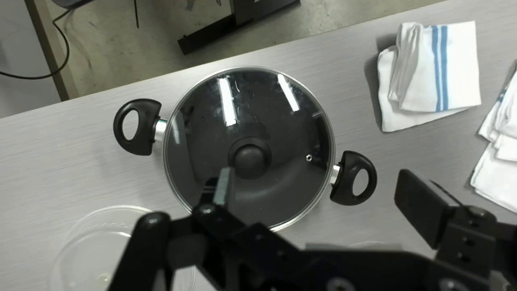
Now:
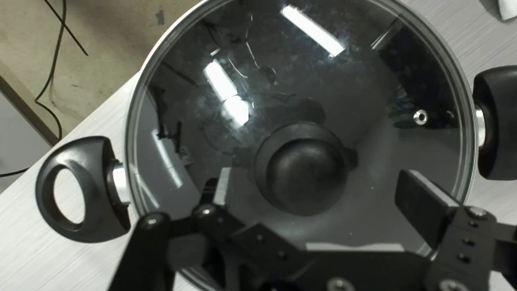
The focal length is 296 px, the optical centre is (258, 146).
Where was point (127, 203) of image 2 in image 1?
[156, 140]
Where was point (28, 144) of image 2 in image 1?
[29, 55]
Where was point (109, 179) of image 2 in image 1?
[154, 125]
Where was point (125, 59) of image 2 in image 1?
[145, 23]
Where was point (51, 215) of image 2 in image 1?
[118, 131]
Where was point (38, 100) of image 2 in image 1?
[55, 21]
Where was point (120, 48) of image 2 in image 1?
[146, 13]
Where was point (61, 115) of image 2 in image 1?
[67, 43]
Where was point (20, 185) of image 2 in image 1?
[79, 102]
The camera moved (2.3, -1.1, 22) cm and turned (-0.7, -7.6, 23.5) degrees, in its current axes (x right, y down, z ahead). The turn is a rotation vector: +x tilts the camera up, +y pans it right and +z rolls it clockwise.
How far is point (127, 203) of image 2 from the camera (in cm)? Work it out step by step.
Match in image 1: (156, 140)
Lens distortion: small
Without the rotation = (156, 140) rotated by (0.7, 7.6, -23.5) degrees = (202, 169)
Disparity in x = 202 − 127 = 75 px
Pixels from centre = 202 − 258 = -56 px
Depth = (focal length × move right − pixels from centre × move ahead) / disparity = (296 × 2.3 − (-56) × 22) / 75 = (680.8 − (-1232)) / 75 = 1912.8 / 75 = 25.5 cm
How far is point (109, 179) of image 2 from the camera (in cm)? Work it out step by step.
Match in image 1: (154, 125)
Lens distortion: small
Without the rotation = (154, 125) rotated by (0.7, 7.6, -23.5) degrees = (195, 156)
Disparity in x = 195 − 109 = 86 px
Pixels from centre = 195 − 258 = -63 px
Depth = (focal length × move right − pixels from centre × move ahead) / disparity = (296 × 2.3 − (-63) × 22) / 86 = (680.8 − (-1386)) / 86 = 2066.8 / 86 = 24.0 cm
